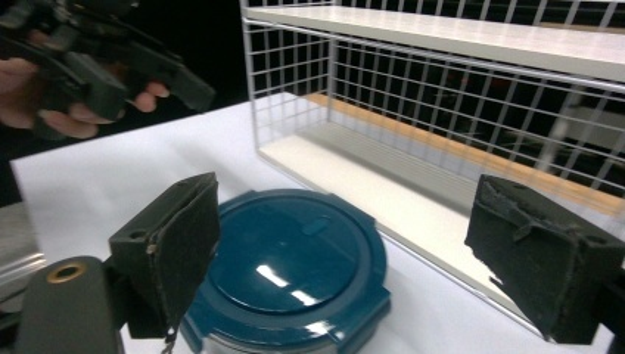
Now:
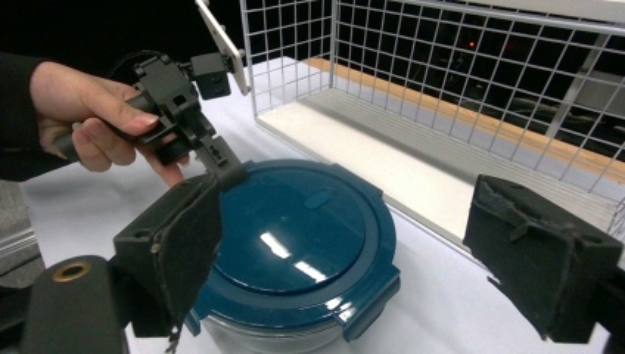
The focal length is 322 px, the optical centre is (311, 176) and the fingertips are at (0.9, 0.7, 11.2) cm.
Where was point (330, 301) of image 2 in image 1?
[324, 321]
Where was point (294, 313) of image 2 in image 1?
[290, 332]
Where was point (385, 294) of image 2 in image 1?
[377, 315]
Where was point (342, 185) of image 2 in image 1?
[337, 213]
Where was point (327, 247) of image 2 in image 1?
[322, 270]
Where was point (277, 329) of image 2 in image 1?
[276, 347]
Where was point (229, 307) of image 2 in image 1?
[229, 325]
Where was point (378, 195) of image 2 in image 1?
[371, 223]
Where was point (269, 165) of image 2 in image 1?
[268, 195]
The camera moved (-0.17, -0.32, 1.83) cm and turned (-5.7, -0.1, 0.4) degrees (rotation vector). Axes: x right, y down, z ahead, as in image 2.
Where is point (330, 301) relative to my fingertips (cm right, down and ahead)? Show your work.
Same point in image 1: (324, 321)
Lens distortion: small
Corrected for the turn = (324, 321) rotated by (5.7, 0.1, -0.4) degrees = (325, 284)
Parallax in y = 284 − 301 = -17 px
Pixels from centre = 284 − 176 = 108 px
Depth = (focal length × move down − pixels from centre × move ahead) ÷ parallax = (322 × (-0.32) − 108 × 1.83) ÷ (-17) = (-103.04 − 197.64) ÷ (-17) = -300.68 ÷ (-17) = 17.7 cm
Right of the camera = (x − centre x) × depth ÷ focal length = (330 − 311) × 17.7 ÷ 322 = 1.0 cm
Down from the camera = (y − centre y) × depth ÷ focal length = (301 − 176) × 17.7 ÷ 322 = 6.9 cm
Offset = (right, down, depth) − fingertips = (1.0, 6.9, 17.7) − (0.9, 0.7, 11.2) = (0.1, 6.2, 6.5) cm
Between the fingers? no
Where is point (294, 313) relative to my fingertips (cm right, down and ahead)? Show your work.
Same point in image 1: (290, 332)
Lens distortion: small
Corrected for the turn = (290, 332) rotated by (5.7, 0.1, -0.4) degrees = (292, 294)
Parallax in y = 294 − 313 = -19 px
Pixels from centre = 294 − 176 = 118 px
Depth = (focal length × move down − pixels from centre × move ahead) ÷ parallax = (322 × (-0.32) − 118 × 1.83) ÷ (-19) = (-103.04 − 215.94) ÷ (-19) = -318.98 ÷ (-19) = 16.8 cm
Right of the camera = (x − centre x) × depth ÷ focal length = (294 − 311) × 16.8 ÷ 322 = -0.9 cm
Down from the camera = (y − centre y) × depth ÷ focal length = (313 − 176) × 16.8 ÷ 322 = 7.1 cm
Offset = (right, down, depth) − fingertips = (-0.9, 7.1, 16.8) − (0.9, 0.7, 11.2) = (-1.8, 6.4, 5.6) cm
Between the fingers? no
